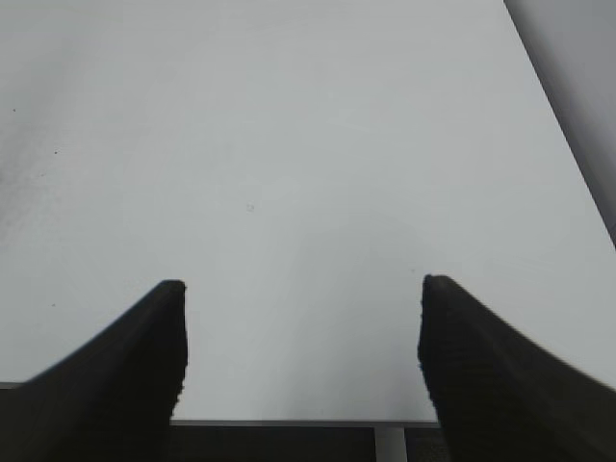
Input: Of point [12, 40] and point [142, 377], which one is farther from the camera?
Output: point [12, 40]
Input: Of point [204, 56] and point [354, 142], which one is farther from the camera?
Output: point [204, 56]
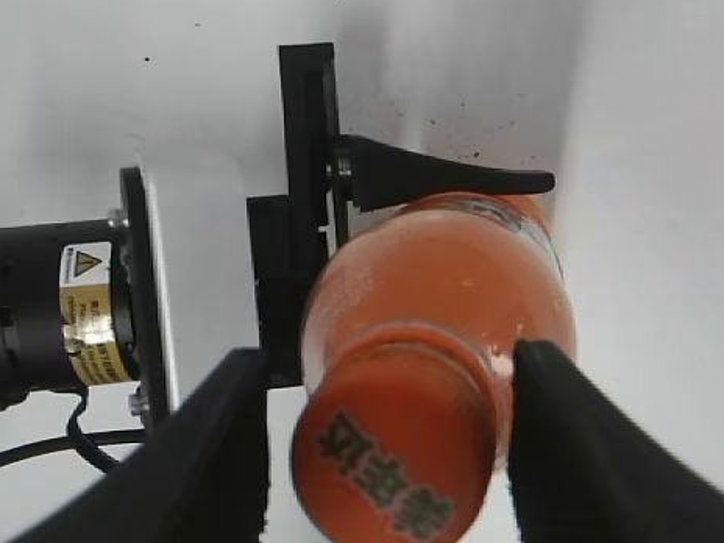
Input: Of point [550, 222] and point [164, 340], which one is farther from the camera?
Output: point [550, 222]
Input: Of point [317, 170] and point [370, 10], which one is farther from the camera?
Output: point [370, 10]
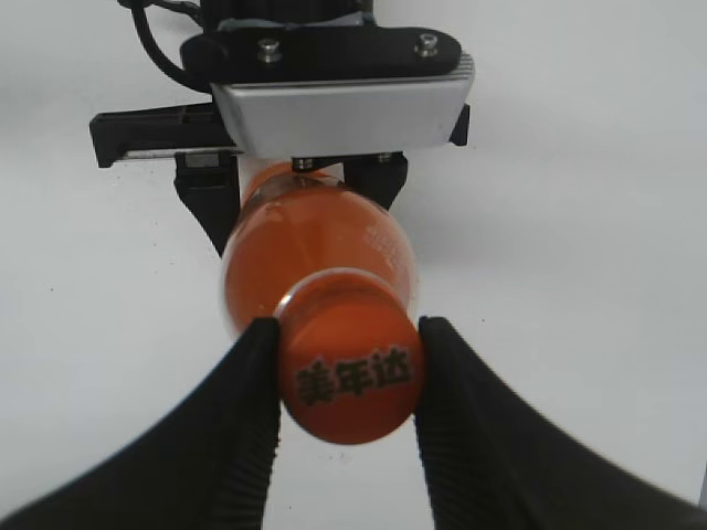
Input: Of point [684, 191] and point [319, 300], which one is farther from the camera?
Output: point [684, 191]
